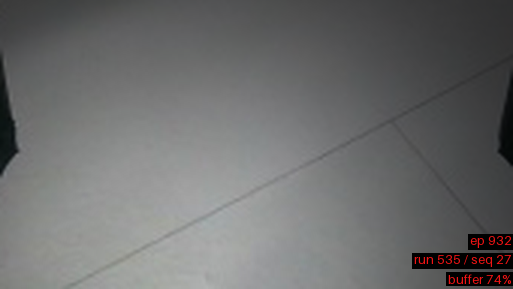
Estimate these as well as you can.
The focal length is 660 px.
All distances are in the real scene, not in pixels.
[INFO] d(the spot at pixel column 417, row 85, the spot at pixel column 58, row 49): 106 millimeters
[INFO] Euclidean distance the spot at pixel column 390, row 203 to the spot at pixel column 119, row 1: 103 millimeters
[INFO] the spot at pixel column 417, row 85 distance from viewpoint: 190 millimeters
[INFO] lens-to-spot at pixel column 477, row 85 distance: 191 millimeters
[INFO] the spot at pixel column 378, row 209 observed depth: 170 millimeters
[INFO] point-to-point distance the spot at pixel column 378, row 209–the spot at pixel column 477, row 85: 51 millimeters
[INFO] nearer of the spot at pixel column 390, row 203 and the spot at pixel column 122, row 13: The spot at pixel column 390, row 203
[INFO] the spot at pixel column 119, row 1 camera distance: 203 millimeters
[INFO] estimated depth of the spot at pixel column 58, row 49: 193 millimeters
